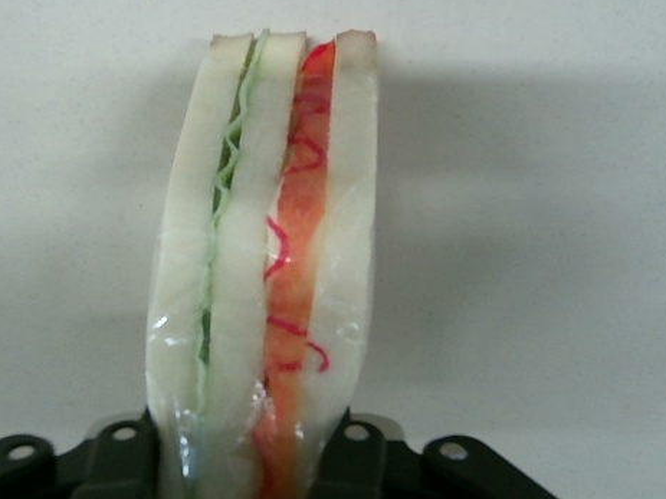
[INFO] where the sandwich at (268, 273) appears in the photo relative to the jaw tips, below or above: Above.
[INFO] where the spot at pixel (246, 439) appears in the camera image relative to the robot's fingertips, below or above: Below.
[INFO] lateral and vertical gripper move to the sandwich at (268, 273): Right by 1 centimetre, up by 5 centimetres.
